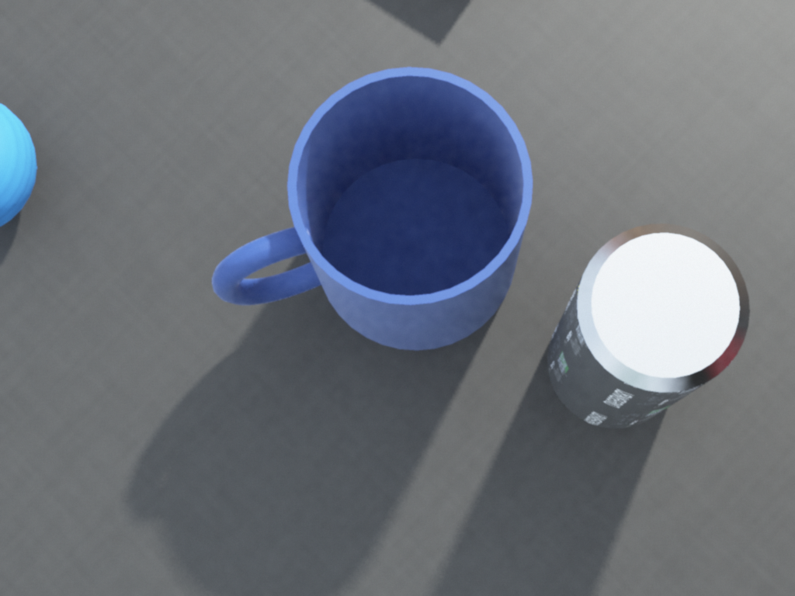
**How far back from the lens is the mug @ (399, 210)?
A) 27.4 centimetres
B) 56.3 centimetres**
B

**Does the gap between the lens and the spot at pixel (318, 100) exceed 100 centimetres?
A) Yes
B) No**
B

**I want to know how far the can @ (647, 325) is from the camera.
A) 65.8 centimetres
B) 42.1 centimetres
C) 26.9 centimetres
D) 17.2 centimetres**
B

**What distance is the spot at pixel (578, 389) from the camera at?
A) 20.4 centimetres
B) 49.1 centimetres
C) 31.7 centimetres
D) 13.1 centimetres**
B

